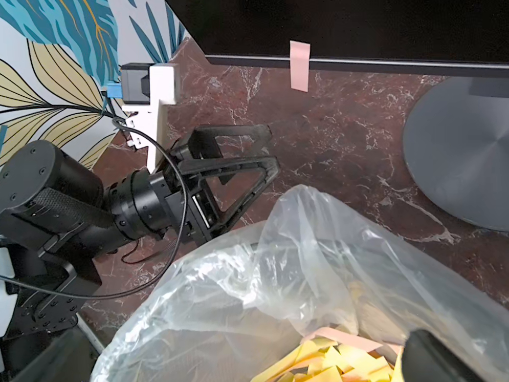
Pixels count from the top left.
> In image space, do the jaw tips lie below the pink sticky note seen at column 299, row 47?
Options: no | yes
yes
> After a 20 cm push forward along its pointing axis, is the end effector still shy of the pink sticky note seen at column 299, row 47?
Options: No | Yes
Yes
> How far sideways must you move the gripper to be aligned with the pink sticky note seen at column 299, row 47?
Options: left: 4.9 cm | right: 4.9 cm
right: 4.9 cm
